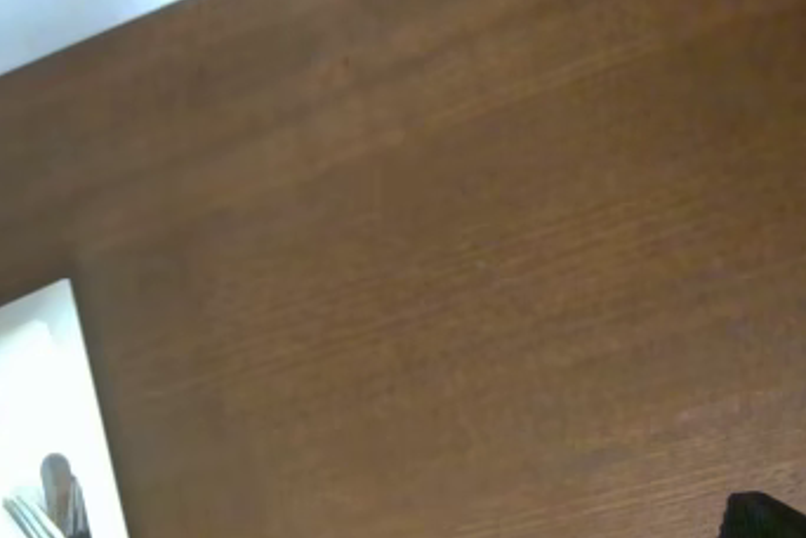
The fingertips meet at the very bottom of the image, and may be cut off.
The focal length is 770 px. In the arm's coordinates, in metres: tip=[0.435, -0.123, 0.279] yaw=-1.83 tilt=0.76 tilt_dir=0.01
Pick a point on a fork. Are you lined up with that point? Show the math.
Fork: at (36, 529)
Going straight down, the gripper lands at: (493, 495)
Error right in the picture ≈ -0.243 m
Error up in the picture ≈ -0.021 m
Picture right, in the arm's axes = (cos(yaw), sin(yaw)) = (cos(-1.83), sin(-1.83)) = (-0.256, -0.967)
Picture up, in the arm's axes = (-sin(yaw), cos(yaw)) = (0.967, -0.256)
Move = error right × picture right + error up × picture up = -0.243 × (-0.256, -0.967) + (-0.021) × (0.967, -0.256) = (0.042, 0.240) m
Target = tip + move = (0.435, -0.123) + (0.042, 0.240) = (0.477, 0.117) m
Distance to move = √(0.042² + 0.240²) = 0.244 m
Lined up (within 0.02 m)? 0.244 ≥ 0.02, so no
